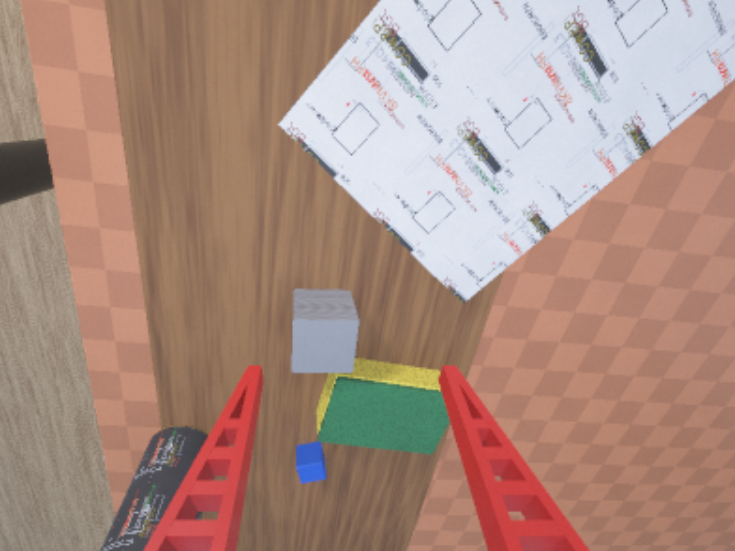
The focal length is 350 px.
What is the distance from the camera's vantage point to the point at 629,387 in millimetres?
402

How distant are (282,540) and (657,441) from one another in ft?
1.524

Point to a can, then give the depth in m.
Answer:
[145,514], 0.242 m

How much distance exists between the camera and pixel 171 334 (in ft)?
0.907

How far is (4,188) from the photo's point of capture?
45.8 cm

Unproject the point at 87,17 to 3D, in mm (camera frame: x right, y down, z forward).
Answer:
(-164, -151, 181)

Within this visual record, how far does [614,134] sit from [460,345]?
0.201 metres

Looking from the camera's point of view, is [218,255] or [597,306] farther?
[597,306]

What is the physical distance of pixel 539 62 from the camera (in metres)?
0.243

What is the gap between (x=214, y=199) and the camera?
237 millimetres

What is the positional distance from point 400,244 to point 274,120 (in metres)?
0.130

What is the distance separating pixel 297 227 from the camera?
25.8cm

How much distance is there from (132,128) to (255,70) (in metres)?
0.090

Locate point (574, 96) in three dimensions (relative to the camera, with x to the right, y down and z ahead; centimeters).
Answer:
(13.9, -12.4, 25.7)

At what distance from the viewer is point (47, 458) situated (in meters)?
1.281

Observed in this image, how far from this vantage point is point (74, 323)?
106.1 centimetres

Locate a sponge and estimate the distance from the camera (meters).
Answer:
(383, 407), 0.306 meters

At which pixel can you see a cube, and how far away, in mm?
(323,330), 246 mm
